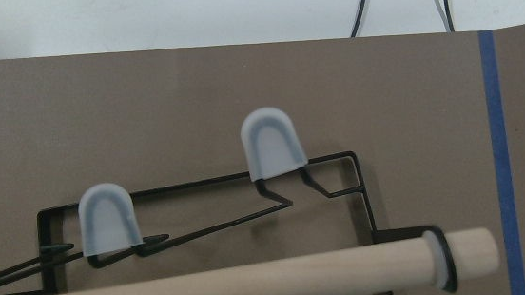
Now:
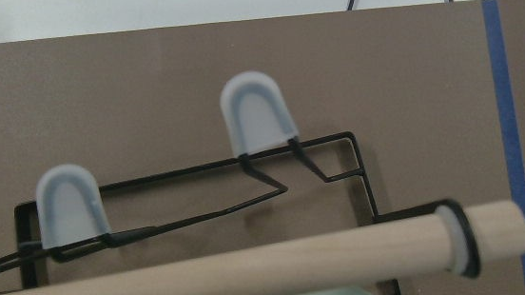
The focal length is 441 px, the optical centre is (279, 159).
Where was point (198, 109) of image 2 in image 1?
[211, 126]
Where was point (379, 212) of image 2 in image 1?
[377, 228]
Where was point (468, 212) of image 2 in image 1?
[449, 237]
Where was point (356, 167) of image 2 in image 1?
[356, 183]
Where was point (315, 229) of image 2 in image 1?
[317, 241]
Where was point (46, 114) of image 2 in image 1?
[68, 126]
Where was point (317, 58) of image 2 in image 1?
[323, 81]
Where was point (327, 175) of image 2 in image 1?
[330, 191]
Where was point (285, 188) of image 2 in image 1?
[291, 203]
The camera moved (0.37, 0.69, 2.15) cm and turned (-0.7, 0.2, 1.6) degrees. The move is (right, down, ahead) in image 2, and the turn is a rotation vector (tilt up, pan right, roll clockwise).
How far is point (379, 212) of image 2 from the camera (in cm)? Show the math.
Same point in image 1: (377, 228)
Lens distortion: small
With the camera's turn undone = (377, 228) rotated by (0.7, -0.2, -1.6) degrees = (377, 220)
Disparity in y = 220 - 212 = 8 px, too small to triangulate
Depth ≈ 28.5 cm
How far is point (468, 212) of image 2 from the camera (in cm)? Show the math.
Same point in image 1: (449, 237)
Lens distortion: small
With the camera's turn undone = (449, 237) rotated by (0.7, -0.2, -1.6) degrees = (449, 227)
Disparity in x = 449 - 468 = -19 px
Pixels from centre = 449 - 279 = 170 px
Depth = (focal length × move right - pixels from centre × move ahead) / disparity = (441 × 0.37 - 170 × 2.15) / (-19) = (163.17 - 365.5) / (-19) = -202.33 / (-19) = 10.6 cm
